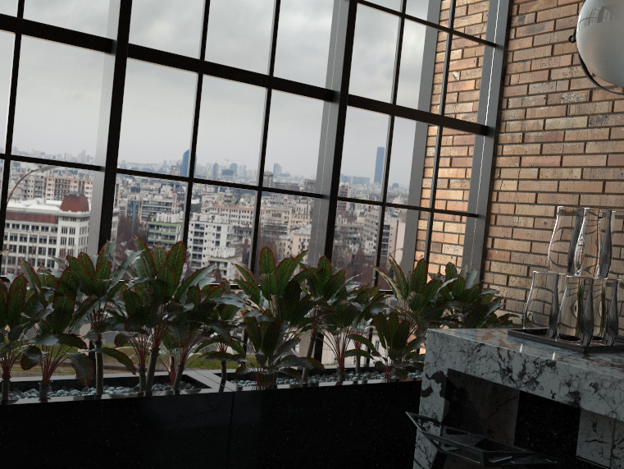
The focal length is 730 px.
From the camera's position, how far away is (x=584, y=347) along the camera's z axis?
208 centimetres

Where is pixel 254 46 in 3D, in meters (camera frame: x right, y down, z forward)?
(-0.29, -0.93, 3.62)

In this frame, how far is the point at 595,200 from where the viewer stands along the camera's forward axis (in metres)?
3.99

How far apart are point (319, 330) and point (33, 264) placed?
1.45m

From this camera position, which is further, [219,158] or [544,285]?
[219,158]

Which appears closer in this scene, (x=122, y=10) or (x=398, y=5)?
(x=122, y=10)

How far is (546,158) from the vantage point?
4274mm

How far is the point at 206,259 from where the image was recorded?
11.6ft

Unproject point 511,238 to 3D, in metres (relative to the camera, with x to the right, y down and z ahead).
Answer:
(1.21, 0.03, 4.46)

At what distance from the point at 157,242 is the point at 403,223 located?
155cm

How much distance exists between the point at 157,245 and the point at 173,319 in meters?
0.33

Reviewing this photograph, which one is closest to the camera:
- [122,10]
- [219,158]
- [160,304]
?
[160,304]

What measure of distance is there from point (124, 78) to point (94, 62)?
0.15 m

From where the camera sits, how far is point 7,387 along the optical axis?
258 cm

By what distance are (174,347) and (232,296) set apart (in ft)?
1.19

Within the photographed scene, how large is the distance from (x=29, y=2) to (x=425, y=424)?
90.1 inches

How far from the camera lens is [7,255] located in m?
3.01

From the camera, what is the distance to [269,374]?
121 inches

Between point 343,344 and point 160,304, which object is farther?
point 343,344

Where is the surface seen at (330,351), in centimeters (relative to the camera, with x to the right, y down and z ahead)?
(10, 65, 404)

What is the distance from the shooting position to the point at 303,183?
152 inches

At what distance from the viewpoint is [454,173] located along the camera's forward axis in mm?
4498

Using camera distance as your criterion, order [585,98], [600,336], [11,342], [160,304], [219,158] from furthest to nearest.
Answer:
[585,98] → [219,158] → [160,304] → [11,342] → [600,336]
